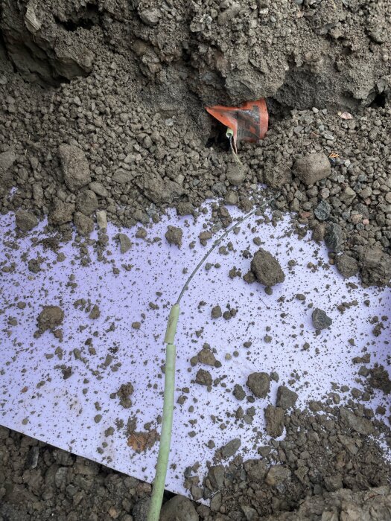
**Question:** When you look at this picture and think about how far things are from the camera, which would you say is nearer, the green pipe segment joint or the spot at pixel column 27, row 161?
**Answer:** The green pipe segment joint

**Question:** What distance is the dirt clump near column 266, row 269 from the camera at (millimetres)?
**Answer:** Roughly 626 mm

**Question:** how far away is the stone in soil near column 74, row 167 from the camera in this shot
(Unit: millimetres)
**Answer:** Roughly 649 mm

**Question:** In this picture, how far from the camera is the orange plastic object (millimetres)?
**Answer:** Roughly 681 mm

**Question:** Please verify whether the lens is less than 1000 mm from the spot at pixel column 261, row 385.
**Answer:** Yes

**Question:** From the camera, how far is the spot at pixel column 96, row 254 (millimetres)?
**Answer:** Roughly 649 mm

